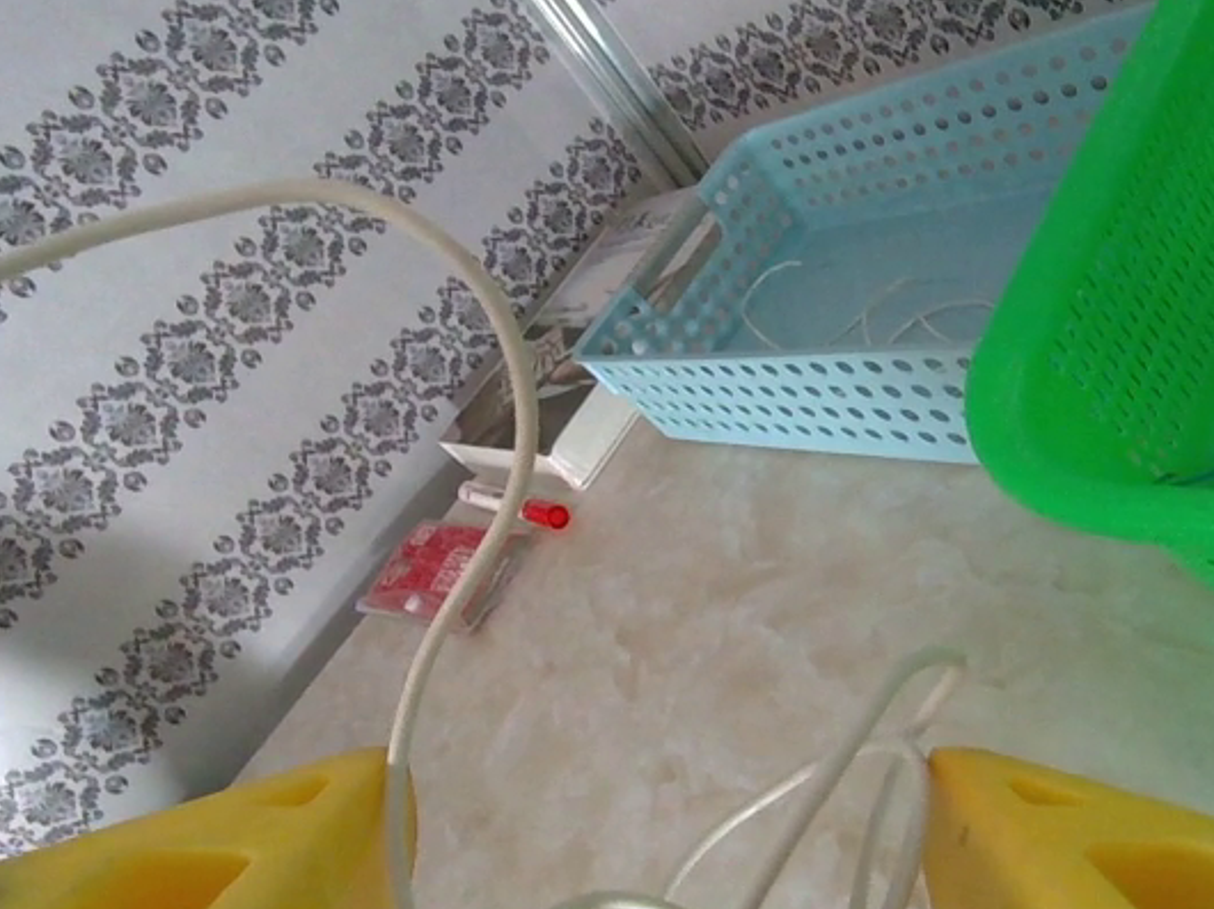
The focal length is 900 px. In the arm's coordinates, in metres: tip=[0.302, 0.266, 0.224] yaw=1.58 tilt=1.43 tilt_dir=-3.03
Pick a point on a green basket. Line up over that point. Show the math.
Green basket: pixel (1201, 294)
Where the gripper would land: below the picture
Gap right in the picture ≈ 0.122 m
Gap up in the picture ≈ 0.246 m
Picture right, in the arm's axes = (cos(yaw), sin(yaw)) = (cos(1.58), sin(1.58)) = (-0.009, 1.000)
Picture up, in the arm's axes = (-sin(yaw), cos(yaw)) = (-1.000, -0.009)
Move = gap right · picture right + gap up · picture up = 0.122 · (-0.009, 1.000) + 0.246 · (-1.000, -0.009) = (-0.247, 0.120) m
Target = tip + move = (0.302, 0.266) + (-0.247, 0.120) = (0.055, 0.386) m
Length of the move = √((-0.247)² + 0.120²) = 0.275 m
Lined up to begin with (within 0.02 m)? 0.275 ≥ 0.02, so no
